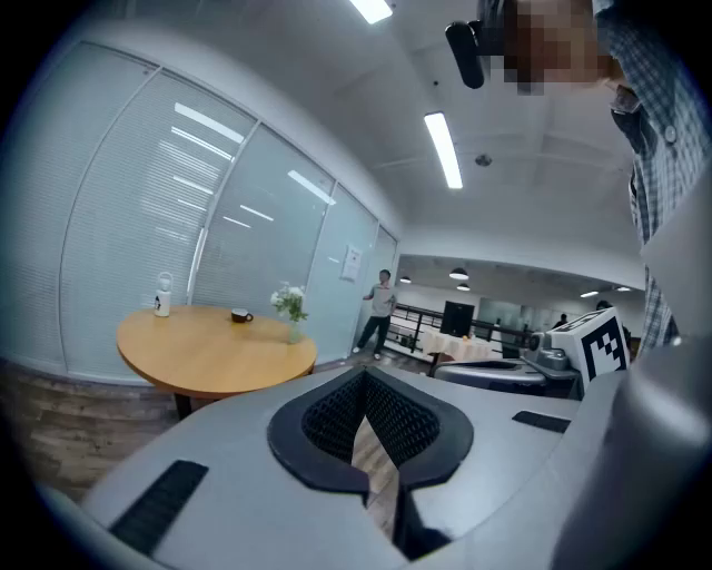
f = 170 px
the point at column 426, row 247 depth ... 3.25 m.
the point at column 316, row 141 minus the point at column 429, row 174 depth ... -1.12 m.
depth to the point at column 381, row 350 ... 3.04 m.
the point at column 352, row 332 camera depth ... 2.65 m.
